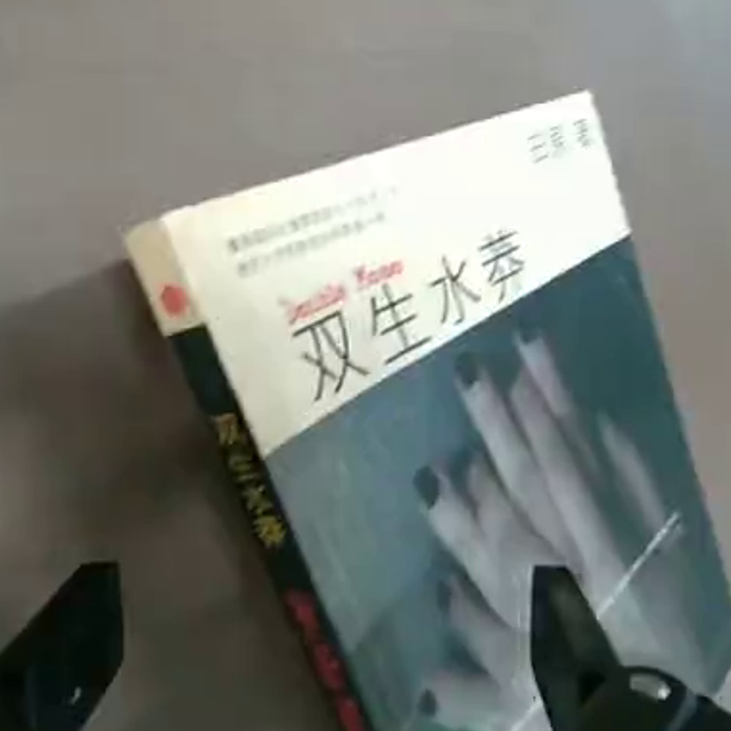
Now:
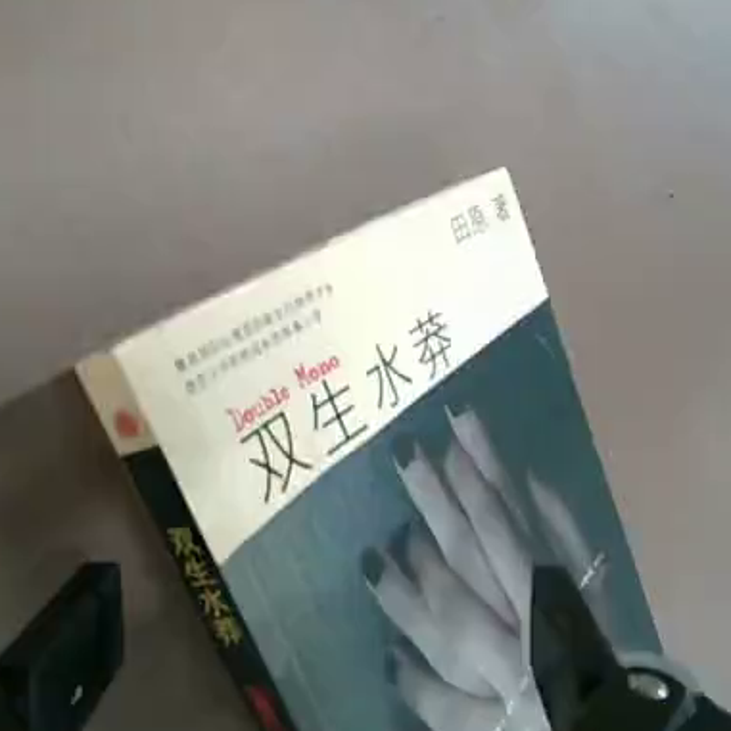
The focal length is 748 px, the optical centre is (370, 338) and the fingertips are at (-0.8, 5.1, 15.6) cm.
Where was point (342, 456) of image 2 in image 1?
[401, 366]
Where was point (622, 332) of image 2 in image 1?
[709, 285]
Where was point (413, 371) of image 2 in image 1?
[481, 289]
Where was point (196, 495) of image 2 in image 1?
[244, 382]
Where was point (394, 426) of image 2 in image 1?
[458, 344]
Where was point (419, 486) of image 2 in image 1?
[482, 410]
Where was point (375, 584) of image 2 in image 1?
[430, 505]
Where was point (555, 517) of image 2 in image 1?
[628, 466]
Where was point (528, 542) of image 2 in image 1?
[597, 487]
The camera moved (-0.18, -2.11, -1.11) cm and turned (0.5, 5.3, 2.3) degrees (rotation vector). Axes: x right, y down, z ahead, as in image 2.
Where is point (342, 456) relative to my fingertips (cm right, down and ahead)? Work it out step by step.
In image 1: (401, 366)
Lens distortion: small
Without the rotation = (401, 366) rotated by (-0.5, -5.3, -2.3) degrees = (333, 373)
Disparity in y = 373 − 456 = -83 px
Pixels from centre = 373 − 338 = 35 px
Depth = (focal length × move down − pixels from centre × move ahead) / disparity = (748 × (-2.11) − 35 × (-1.11)) / (-83) = (-1578.28 − (-38.85)) / (-83) = -1539.43 / (-83) = 18.5 cm
Right of the camera = (x − centre x) × depth / focal length = (342 − 370) × 18.5 / 748 = -0.7 cm
Down from the camera = (y − centre y) × depth / focal length = (456 − 338) × 18.5 / 748 = 2.9 cm
From the fingertips = (right, down, depth) − fingertips = (-0.7, 2.9, 18.5) − (-0.8, 5.1, 15.6) = (0.1, -2.2, 2.9) cm
Would the fingertips close on that exact spot? no
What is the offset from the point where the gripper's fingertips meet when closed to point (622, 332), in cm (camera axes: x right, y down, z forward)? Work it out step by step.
In image 1: (709, 285)
Lens distortion: small
Without the rotation = (709, 285) rotated by (-0.5, -5.3, -2.3) degrees = (626, 282)
Disparity in y = 282 − 332 = -50 px
Pixels from centre = 282 − 338 = -56 px
Depth = (focal length × move down − pixels from centre × move ahead) / disparity = (748 × (-2.11) − (-56) × (-1.11)) / (-50) = (-1578.28 − 62.16) / (-50) = -1640.44 / (-50) = 32.8 cm
Right of the camera = (x − centre x) × depth / focal length = (622 − 370) × 32.8 / 748 = 11.1 cm
Down from the camera = (y − centre y) × depth / focal length = (332 − 338) × 32.8 / 748 = -0.3 cm
From the fingertips = (right, down, depth) − fingertips = (11.1, -0.3, 32.8) − (-0.8, 5.1, 15.6) = (11.9, -5.4, 17.2) cm
Would the fingertips close on that exact spot? no
